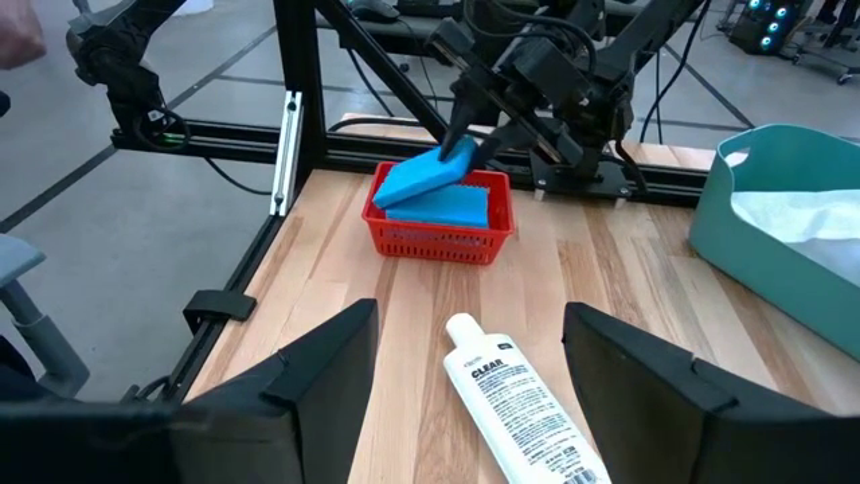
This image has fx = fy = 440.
- If you want to line up with the bottle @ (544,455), is it a left or a right move?
- right
- Compute the distance from the fingertips to the red basket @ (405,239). Give it in cm.
- ~34.9 centimeters
- on the wrist cam picture how far up or down is the bottle from where the fingers aim
Give it in cm.
- down by 17.9 centimeters
- How far must I push the gripper forward so the fingertips line up with the bottle? Give it in cm.
- ~12.8 centimeters
